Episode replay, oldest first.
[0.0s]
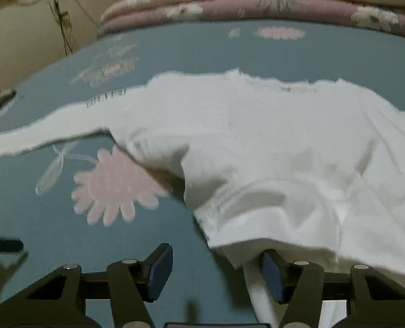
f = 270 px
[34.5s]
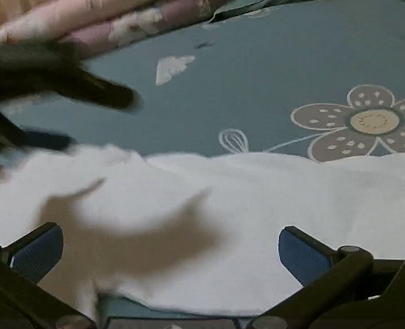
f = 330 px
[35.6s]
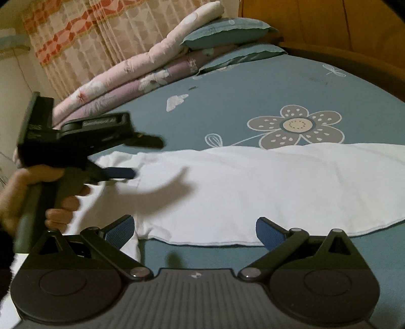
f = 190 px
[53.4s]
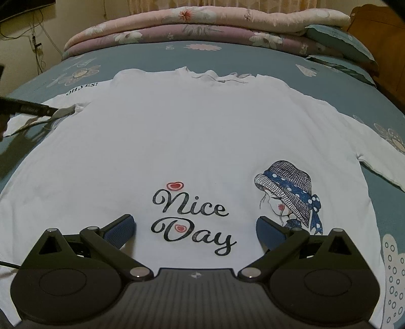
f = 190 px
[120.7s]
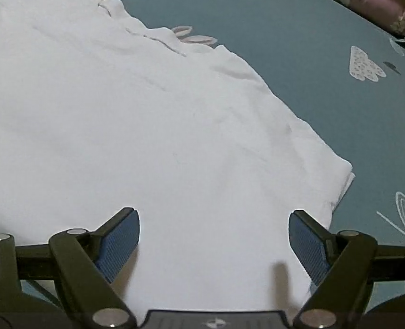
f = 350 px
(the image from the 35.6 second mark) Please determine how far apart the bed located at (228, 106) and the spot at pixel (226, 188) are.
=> About 0.249 meters
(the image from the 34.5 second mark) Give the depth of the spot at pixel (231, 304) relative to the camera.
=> About 0.176 meters
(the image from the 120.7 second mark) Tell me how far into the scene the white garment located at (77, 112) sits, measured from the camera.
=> About 0.241 meters
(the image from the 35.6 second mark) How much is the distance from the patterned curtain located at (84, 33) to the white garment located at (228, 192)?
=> About 2.703 meters
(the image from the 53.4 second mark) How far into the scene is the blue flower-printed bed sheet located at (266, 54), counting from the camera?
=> About 0.593 meters
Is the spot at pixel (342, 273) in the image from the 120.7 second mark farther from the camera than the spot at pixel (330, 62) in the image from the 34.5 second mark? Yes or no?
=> No
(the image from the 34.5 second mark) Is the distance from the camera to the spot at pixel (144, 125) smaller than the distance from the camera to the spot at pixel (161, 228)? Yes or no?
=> No
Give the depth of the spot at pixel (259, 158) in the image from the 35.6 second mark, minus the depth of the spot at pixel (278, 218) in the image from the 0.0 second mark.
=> 0.081 meters
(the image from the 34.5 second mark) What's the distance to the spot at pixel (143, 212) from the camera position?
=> About 0.259 meters
